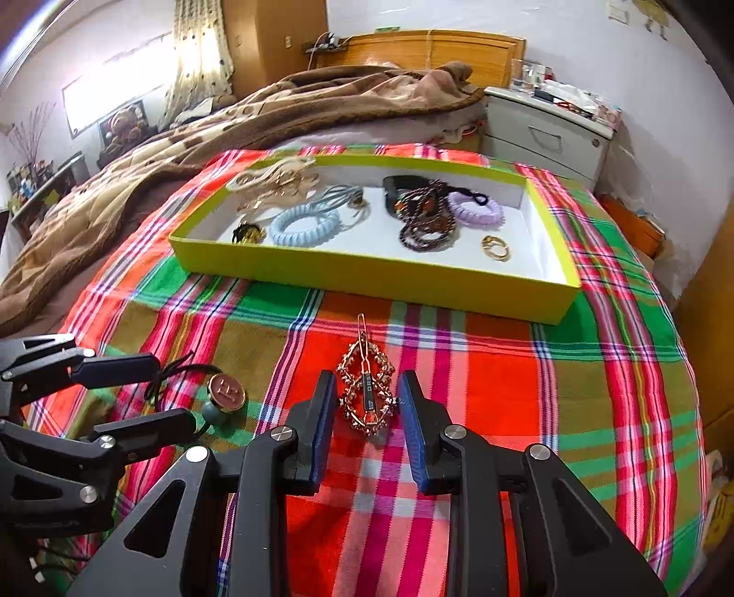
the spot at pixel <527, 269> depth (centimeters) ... 17.7
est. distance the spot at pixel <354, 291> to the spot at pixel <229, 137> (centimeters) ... 52.6
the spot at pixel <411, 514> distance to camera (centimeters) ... 9.2
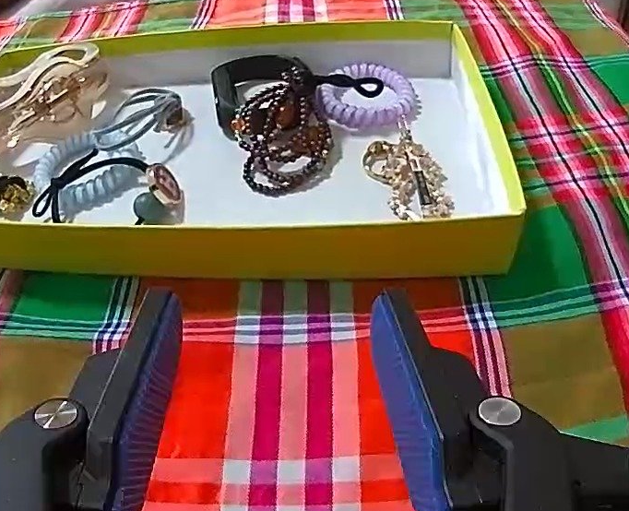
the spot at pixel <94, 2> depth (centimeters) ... 54.5
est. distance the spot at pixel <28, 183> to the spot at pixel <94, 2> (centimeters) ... 38.4
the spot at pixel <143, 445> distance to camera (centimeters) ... 8.8
